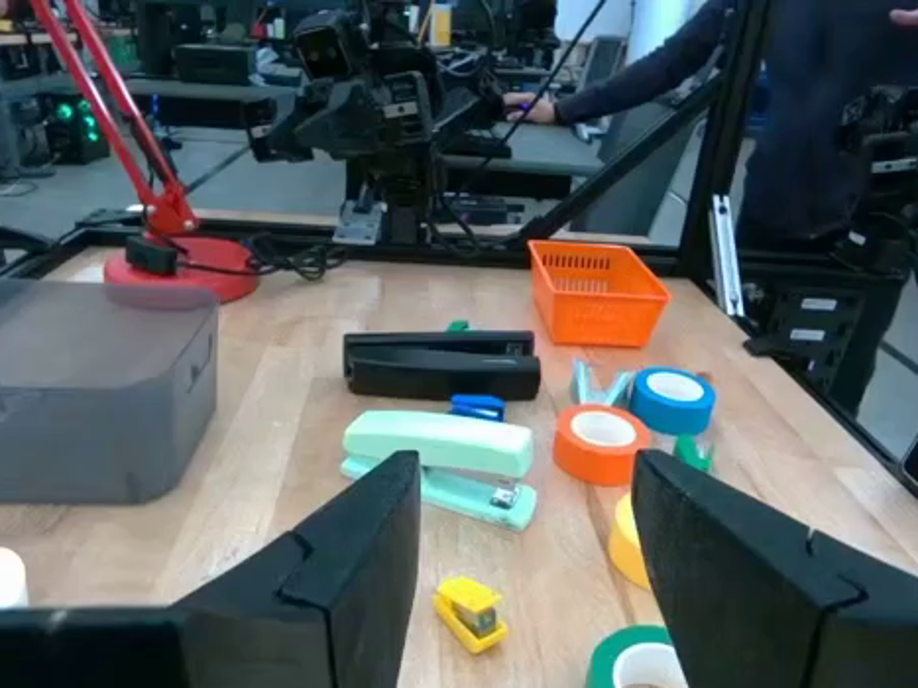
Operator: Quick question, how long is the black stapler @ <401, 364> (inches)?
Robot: Approximately 5.8 inches.
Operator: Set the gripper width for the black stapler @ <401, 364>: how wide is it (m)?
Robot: 0.054 meters or so.
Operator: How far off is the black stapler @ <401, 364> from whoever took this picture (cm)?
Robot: 47.8 centimeters or so.
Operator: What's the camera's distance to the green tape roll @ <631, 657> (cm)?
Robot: The depth is 27.5 centimeters.
